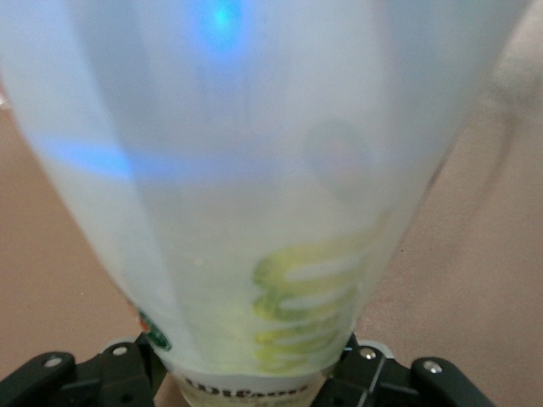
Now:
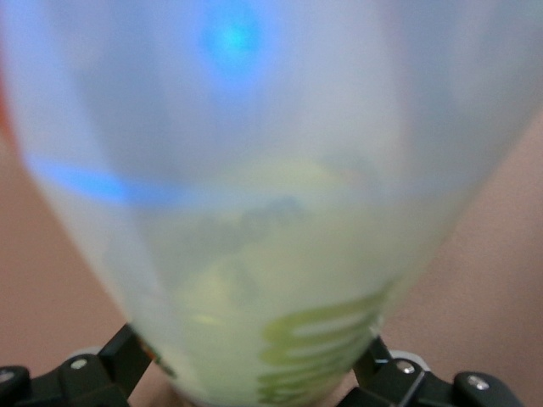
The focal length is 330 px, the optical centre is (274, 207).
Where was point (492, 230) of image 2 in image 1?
[474, 206]
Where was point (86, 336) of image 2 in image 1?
[63, 338]
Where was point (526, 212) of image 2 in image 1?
[508, 186]
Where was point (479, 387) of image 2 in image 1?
on the gripper
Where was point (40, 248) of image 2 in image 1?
[15, 254]
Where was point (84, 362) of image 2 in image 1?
on the gripper
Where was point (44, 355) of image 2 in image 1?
[20, 361]
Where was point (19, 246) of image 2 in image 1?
out of view
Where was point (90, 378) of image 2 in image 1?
on the gripper
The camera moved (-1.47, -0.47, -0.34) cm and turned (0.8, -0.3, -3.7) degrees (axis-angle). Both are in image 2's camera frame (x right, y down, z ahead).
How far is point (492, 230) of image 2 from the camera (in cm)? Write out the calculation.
Same point in image 1: (474, 206)
Lens distortion: small
With the camera's turn undone = (474, 206) rotated by (-0.8, 0.3, 3.7) degrees = (476, 224)
Shift in x = 476 - 492 = -16 px
Pixels from centre = 476 - 274 = 202 px
Depth = (focal length · move right - pixels from centre · move ahead) / shift = (330 · (-1.47) - 202 · (-0.34)) / (-16) = (-485.1 - (-68.68)) / (-16) = -416.42 / (-16) = 26.0 cm
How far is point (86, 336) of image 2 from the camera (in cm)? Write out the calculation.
Same point in image 1: (63, 338)
Lens distortion: small
With the camera's turn undone = (63, 338) rotated by (-0.8, 0.3, 3.7) degrees = (56, 329)
Shift in x = 56 - 86 = -30 px
Pixels from centre = 56 - 274 = -218 px
Depth = (focal length · move right - pixels from centre · move ahead) / shift = (330 · (-1.47) - (-218) · (-0.34)) / (-30) = (-485.1 - 74.12) / (-30) = -559.22 / (-30) = 18.6 cm
